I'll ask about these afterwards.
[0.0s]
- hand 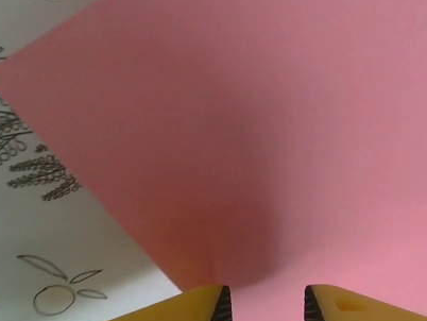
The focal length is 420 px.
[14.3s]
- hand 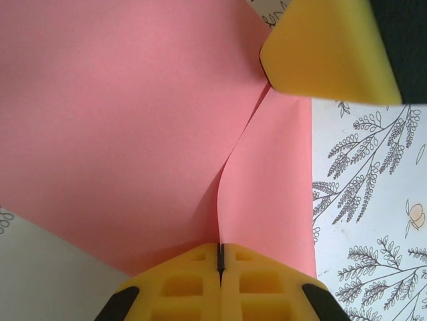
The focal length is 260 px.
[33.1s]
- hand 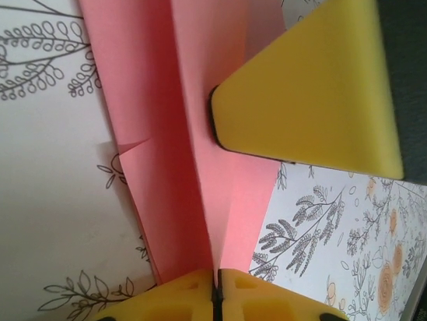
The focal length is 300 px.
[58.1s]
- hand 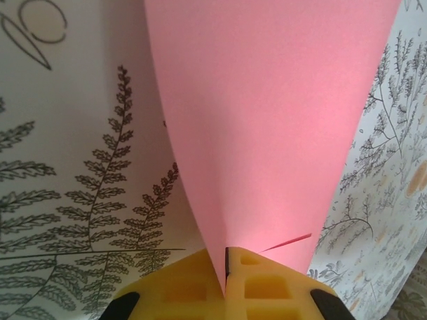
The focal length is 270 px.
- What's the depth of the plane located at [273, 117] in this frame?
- 0.092 m
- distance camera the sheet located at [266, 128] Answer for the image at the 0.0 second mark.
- 0.095 m
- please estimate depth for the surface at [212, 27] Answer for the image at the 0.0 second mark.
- 0.086 m
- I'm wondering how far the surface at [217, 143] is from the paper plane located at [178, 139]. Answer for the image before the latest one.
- 0.011 m
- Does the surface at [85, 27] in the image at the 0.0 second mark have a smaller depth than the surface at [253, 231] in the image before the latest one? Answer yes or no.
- yes
